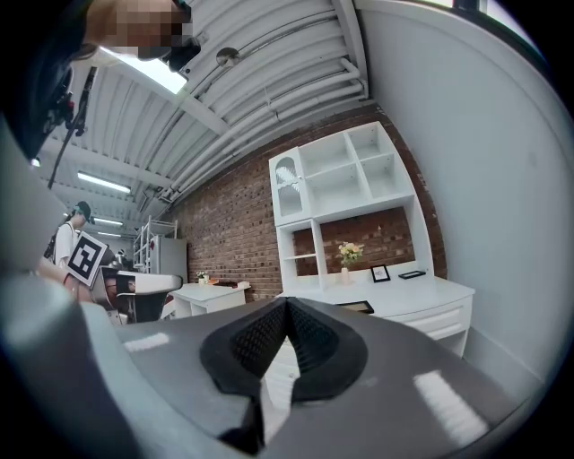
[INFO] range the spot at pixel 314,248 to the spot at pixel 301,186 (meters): 0.54
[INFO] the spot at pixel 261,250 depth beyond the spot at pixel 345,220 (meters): 0.34
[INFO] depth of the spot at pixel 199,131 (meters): 1.51
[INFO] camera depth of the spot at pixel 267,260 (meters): 1.38
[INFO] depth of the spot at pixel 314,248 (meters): 1.18
